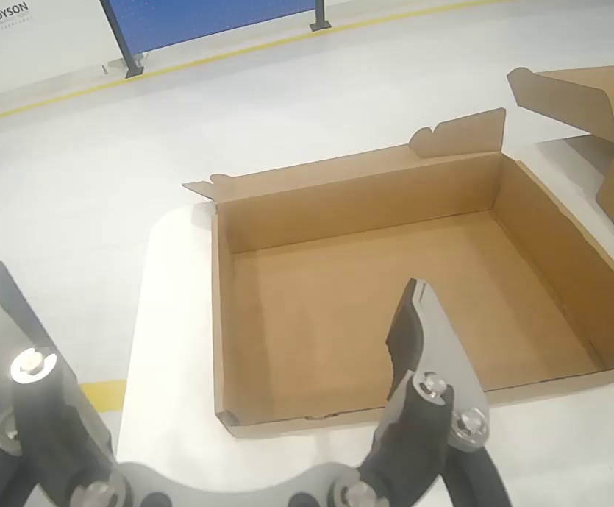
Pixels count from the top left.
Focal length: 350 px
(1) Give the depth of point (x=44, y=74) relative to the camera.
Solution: The camera is separated from point (x=44, y=74) by 2.46 m.
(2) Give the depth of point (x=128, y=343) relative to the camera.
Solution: The camera is separated from point (x=128, y=343) by 1.12 m.
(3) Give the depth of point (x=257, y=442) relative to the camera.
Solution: The camera is separated from point (x=257, y=442) by 0.28 m.
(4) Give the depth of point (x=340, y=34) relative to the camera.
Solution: The camera is separated from point (x=340, y=34) by 2.61 m.
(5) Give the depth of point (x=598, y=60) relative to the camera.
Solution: The camera is separated from point (x=598, y=60) by 2.07 m.
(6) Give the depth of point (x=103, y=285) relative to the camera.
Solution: The camera is separated from point (x=103, y=285) by 1.27 m.
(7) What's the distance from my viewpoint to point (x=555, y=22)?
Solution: From where the picture was taken, point (x=555, y=22) is about 2.43 m away.
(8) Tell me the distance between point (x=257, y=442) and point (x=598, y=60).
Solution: Measured in 3D, the distance from point (x=257, y=442) to point (x=598, y=60) is 2.66 m.
